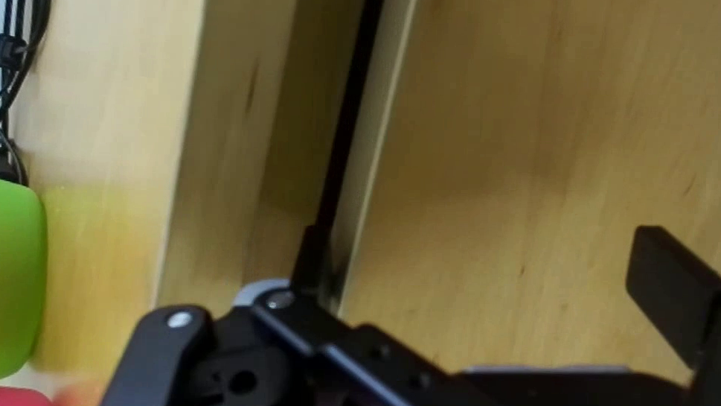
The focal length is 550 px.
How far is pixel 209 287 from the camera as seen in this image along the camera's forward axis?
0.143 m

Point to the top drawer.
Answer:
[528, 101]

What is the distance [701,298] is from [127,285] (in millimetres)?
147

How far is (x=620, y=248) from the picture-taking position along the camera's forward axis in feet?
0.611

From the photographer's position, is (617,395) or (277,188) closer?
(617,395)

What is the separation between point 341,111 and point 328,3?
0.029m

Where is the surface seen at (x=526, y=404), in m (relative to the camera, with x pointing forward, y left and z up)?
(0.088, -0.027, -0.032)

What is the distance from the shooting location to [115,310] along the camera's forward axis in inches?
6.42

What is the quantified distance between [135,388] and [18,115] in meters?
0.433

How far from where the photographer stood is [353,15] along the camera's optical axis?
0.475ft

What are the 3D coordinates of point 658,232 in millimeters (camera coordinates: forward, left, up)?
(148, -82, -8)

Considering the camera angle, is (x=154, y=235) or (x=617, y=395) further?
(x=154, y=235)

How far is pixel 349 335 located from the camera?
0.096 meters

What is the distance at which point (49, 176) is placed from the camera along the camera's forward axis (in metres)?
0.290

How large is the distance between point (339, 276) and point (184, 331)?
57 mm

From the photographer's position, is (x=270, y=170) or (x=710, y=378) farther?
(x=270, y=170)

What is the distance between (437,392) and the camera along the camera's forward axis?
8.1cm

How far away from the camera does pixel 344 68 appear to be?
0.487ft
